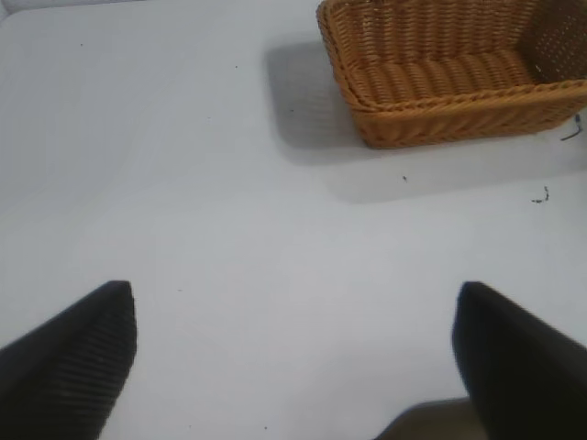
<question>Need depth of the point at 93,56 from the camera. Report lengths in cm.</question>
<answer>53.5 centimetres</answer>
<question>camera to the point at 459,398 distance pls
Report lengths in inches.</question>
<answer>12.4 inches</answer>
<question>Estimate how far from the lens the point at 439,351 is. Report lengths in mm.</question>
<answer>334 millimetres</answer>
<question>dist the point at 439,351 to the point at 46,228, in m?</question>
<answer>0.331 metres</answer>
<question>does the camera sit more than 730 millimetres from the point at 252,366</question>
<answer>no</answer>
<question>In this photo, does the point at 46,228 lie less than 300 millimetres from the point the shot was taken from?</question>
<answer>no</answer>
